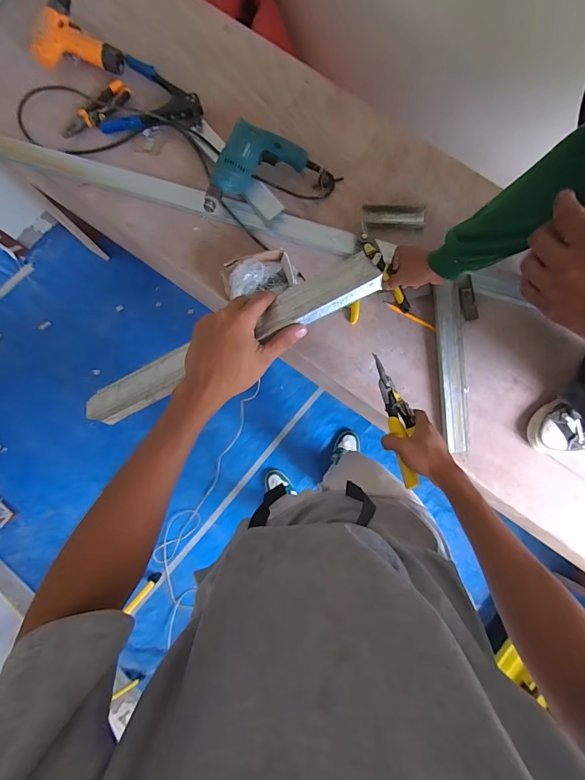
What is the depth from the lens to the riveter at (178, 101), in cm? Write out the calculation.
Opposite edges: (99, 123), (201, 123)
Real span parallel to the image plane ≈ 24.9 cm
Span in pixels = 201 - 99 = 102 px
Focal length ≈ 360 px
Distance from the camera = focal length · real span / span in pixels = 360 · 24.9 / 102 = 87.9 cm
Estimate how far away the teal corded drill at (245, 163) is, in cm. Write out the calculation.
Opposite edges: (215, 162), (308, 162)
Real span parallel to the image plane ≈ 20.4 cm
Span in pixels = 308 - 215 = 93 px
Distance from the camera = focal length · real span / span in pixels = 360 · 20.4 / 93 = 79.0 cm
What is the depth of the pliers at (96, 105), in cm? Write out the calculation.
Opposite edges: (64, 137), (127, 86)
Real span parallel to the image plane ≈ 19.8 cm
Span in pixels = √((127 - 64)² + (137 - 86)²) = 81 px
Distance from the camera = focal length · real span / span in pixels = 360 · 19.8 / 81 = 88.0 cm
